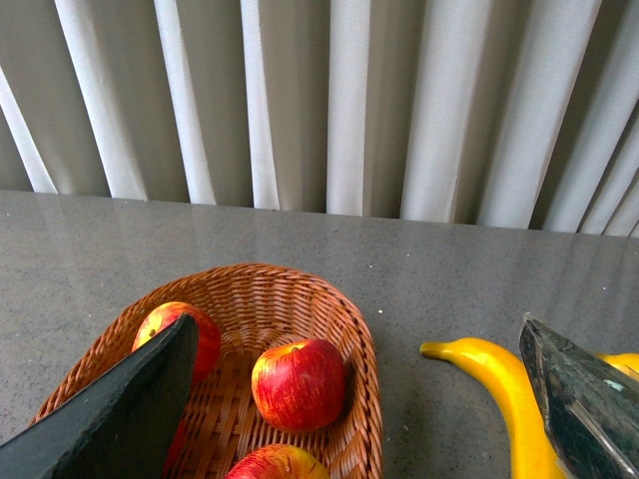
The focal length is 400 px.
In the wrist view, how should the gripper be shifted to sit in line with the banana at <482, 358>, in centimeters? right: 14.9 cm; down: 21.5 cm
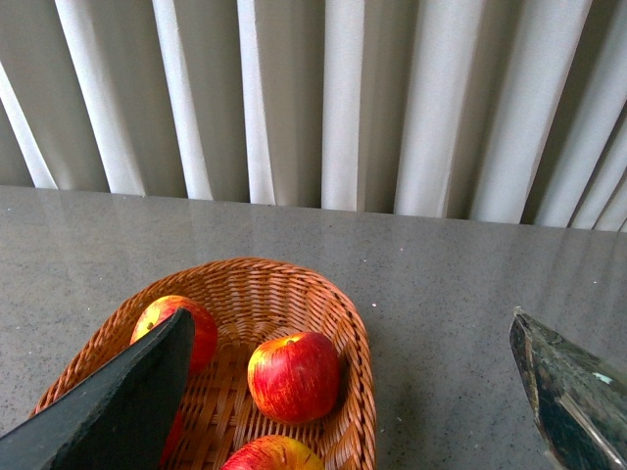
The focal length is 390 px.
In the wrist view, how should the gripper be shifted to sit in line with the apple at <295, 367>, in centimeters? left: 2.1 cm; down: 15.4 cm
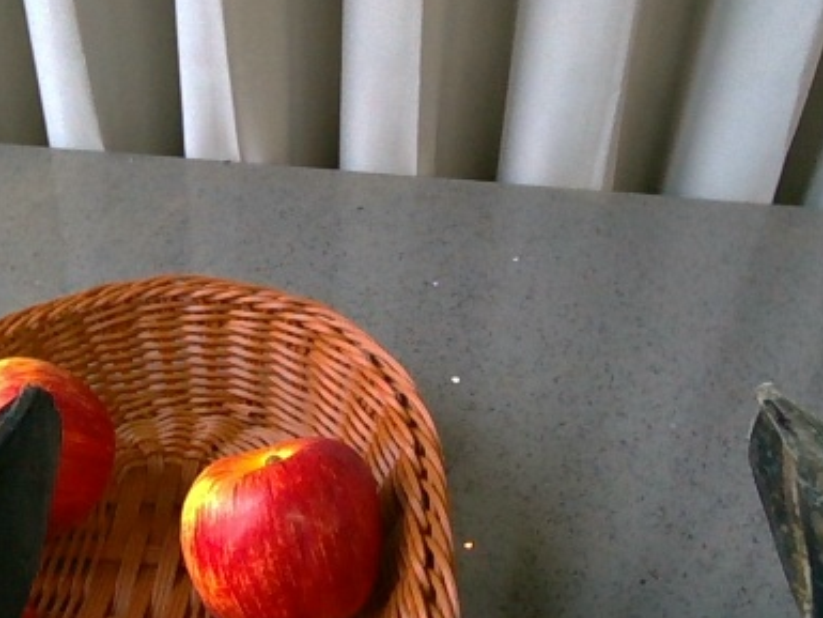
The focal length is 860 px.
In the wrist view, how should the gripper be shifted to sit in line with the apple at <281, 527>, in centimeters? left: 2.1 cm; down: 15.6 cm
